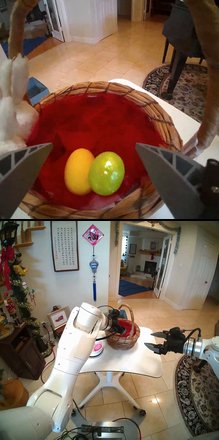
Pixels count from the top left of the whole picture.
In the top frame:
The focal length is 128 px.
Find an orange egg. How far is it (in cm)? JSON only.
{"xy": [78, 170], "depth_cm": 13.6}
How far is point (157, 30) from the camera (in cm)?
317.8
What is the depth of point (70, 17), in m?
2.678
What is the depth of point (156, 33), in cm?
298.4
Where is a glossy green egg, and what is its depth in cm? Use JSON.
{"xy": [106, 173], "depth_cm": 11.1}
